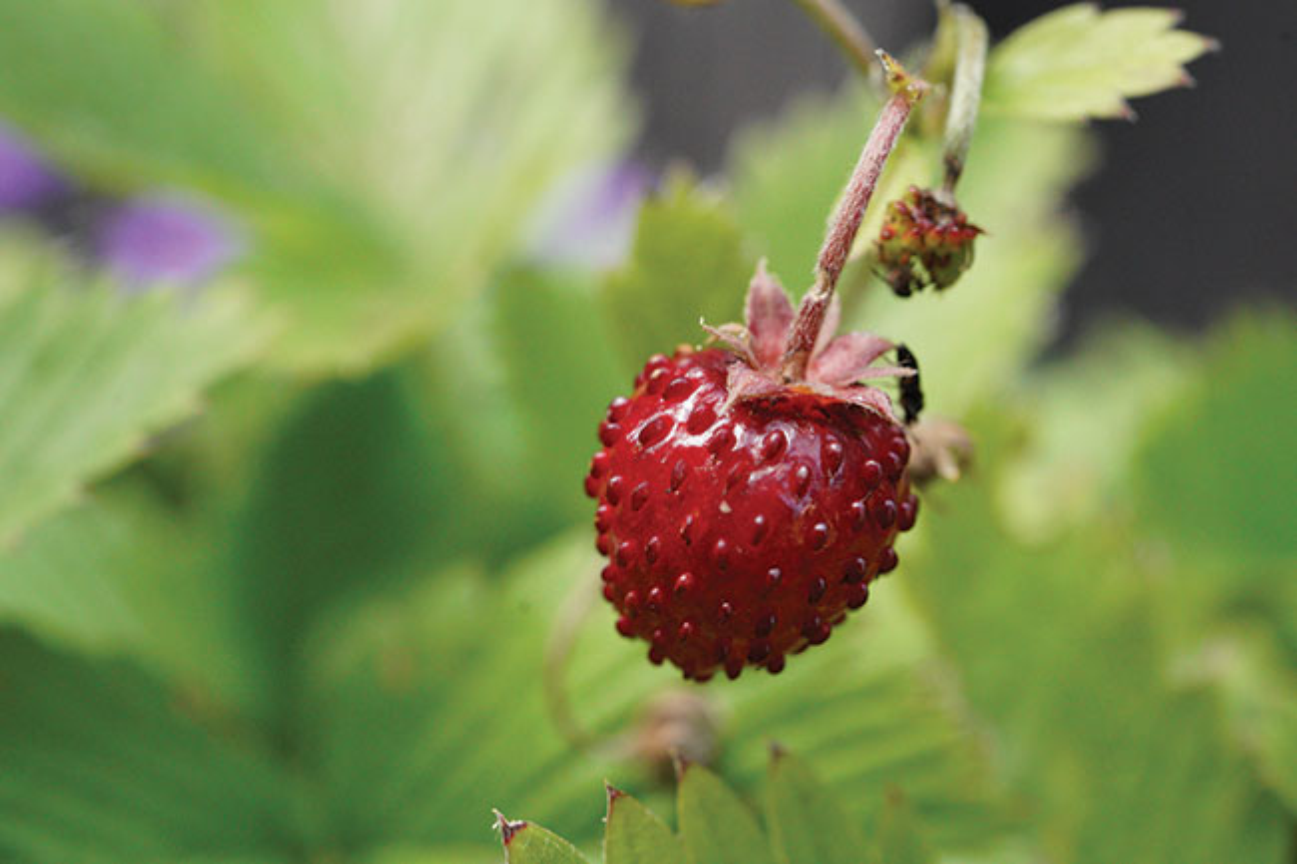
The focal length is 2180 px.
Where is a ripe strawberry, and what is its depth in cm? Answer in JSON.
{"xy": [759, 465], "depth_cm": 8.2}
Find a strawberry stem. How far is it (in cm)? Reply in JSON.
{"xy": [851, 214], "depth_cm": 7.8}
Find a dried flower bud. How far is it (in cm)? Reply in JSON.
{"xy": [924, 242], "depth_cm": 8.1}
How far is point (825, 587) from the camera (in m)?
0.08
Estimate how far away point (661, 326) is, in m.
0.10
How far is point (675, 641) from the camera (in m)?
0.09
